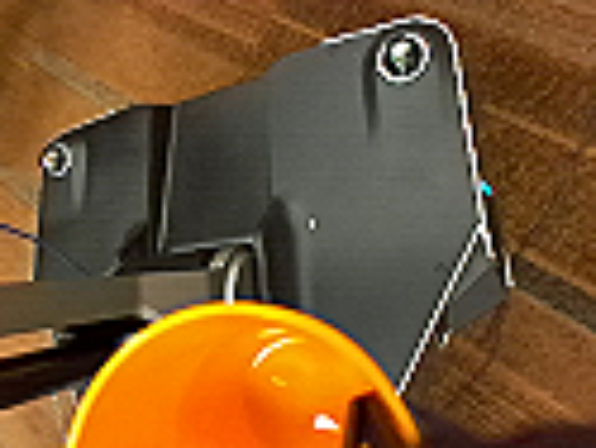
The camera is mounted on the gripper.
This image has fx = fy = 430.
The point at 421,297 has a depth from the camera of 16.2 inches.
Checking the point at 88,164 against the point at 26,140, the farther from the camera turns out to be the point at 26,140.
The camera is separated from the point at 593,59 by 24.7 inches.
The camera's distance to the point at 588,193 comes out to 24.3 inches.
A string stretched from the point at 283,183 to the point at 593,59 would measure 20.5 inches.
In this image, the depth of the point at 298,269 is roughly 18.5 inches.
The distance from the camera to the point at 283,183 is 19.7 inches.
